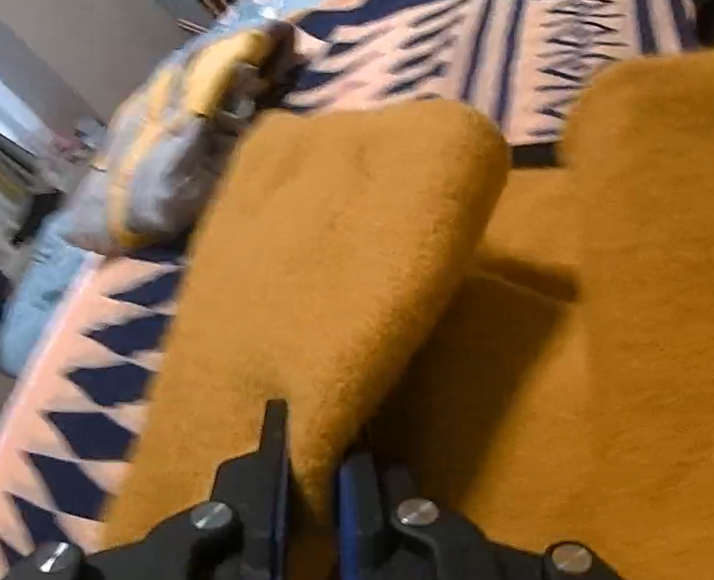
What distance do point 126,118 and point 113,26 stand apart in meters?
2.44

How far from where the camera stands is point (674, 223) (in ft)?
0.31

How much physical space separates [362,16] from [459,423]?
391 mm

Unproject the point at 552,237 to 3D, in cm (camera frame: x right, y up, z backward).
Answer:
(7.0, 1.9, -17.0)

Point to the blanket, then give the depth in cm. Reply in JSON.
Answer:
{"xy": [68, 432], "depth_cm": 30.4}

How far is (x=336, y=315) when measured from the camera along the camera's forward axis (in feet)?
0.38

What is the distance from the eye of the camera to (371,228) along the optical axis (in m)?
0.13

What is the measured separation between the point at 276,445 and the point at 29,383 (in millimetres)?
416

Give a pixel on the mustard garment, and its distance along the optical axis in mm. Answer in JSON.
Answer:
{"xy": [701, 391], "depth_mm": 86}

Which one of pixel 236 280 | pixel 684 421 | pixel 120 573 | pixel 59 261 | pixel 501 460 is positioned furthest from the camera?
pixel 59 261

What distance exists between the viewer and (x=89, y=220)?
1.354 feet

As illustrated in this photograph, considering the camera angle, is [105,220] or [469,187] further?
[105,220]

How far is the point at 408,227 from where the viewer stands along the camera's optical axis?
0.12 metres

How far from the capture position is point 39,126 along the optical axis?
2265mm

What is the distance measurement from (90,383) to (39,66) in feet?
8.02

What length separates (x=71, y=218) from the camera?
1.441 feet

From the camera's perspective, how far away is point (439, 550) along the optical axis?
7.0 cm

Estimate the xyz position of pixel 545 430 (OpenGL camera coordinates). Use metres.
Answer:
(0.050, -0.036, -0.123)

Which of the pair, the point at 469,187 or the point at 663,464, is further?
the point at 469,187
